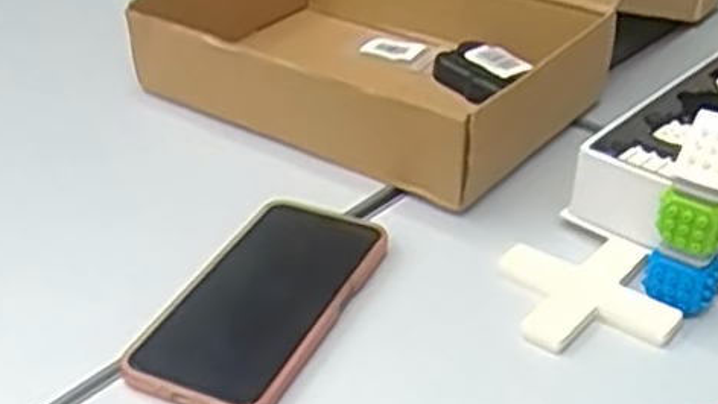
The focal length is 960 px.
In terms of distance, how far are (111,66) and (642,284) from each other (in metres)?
0.826

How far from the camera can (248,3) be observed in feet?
2.698

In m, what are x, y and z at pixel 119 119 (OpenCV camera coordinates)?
(-0.307, -0.106, 1.228)

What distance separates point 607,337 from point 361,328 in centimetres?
13.3

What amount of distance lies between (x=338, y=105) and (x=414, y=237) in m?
0.109

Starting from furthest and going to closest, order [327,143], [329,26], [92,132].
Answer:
1. [92,132]
2. [329,26]
3. [327,143]

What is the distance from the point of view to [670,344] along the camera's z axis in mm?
506

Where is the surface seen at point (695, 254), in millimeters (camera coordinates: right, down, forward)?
(177, 28, 502)

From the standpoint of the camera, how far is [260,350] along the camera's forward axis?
48.2cm

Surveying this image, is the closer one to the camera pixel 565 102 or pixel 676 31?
pixel 565 102

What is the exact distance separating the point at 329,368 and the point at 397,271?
0.287 feet

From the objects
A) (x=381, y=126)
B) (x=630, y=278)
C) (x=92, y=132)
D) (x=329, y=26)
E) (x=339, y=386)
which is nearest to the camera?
(x=339, y=386)

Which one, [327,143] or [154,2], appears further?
[154,2]

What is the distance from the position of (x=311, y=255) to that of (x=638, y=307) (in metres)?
0.187

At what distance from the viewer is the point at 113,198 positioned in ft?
4.428

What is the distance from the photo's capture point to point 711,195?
0.487 m

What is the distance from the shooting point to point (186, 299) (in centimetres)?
52.2

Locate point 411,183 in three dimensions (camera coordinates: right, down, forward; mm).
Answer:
(35, -13, 634)

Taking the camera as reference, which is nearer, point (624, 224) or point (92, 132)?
point (624, 224)

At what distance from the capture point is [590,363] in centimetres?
50.6

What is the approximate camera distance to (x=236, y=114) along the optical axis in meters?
0.713

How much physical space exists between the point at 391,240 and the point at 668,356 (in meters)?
0.173

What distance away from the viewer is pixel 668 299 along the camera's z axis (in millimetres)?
520
